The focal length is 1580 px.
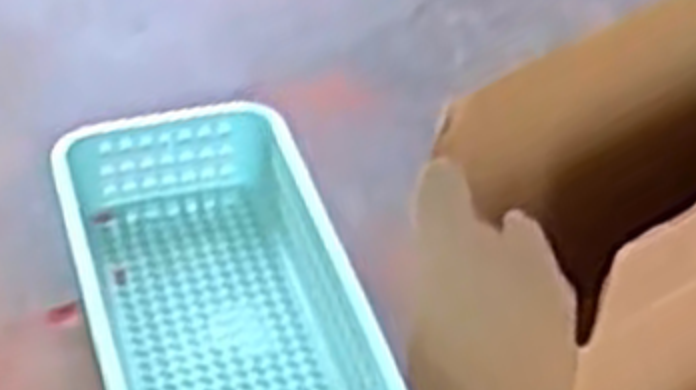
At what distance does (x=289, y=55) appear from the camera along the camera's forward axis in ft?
3.223

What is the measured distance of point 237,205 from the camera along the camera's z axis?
34.98 inches

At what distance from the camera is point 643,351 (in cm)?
67.9

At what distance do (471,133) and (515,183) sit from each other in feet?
0.134

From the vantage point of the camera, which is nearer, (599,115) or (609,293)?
(609,293)

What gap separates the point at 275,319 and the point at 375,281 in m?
0.056

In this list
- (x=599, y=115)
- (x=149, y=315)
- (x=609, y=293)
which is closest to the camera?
(x=609, y=293)

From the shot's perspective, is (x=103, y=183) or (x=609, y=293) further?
(x=103, y=183)

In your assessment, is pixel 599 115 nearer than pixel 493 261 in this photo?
No

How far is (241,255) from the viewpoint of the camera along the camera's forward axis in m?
0.872

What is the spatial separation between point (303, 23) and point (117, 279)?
0.831 feet

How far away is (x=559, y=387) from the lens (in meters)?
0.660

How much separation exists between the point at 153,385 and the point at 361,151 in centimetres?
27.2

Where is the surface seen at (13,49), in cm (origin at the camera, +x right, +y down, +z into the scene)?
(-20.9, -9.1, 97.3)

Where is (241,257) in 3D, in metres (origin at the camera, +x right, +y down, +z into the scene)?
(-0.059, 0.034, 0.872)

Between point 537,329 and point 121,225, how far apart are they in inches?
11.92

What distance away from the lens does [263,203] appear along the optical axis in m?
0.887

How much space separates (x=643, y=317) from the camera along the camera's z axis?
0.657 meters

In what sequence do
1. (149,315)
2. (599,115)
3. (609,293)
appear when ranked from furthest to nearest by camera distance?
(149,315), (599,115), (609,293)

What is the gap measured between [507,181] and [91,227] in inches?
10.81

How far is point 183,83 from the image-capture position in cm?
96.8

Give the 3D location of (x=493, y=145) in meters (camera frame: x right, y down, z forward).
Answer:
(0.061, -0.021, 0.672)

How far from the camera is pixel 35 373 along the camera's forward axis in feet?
2.556
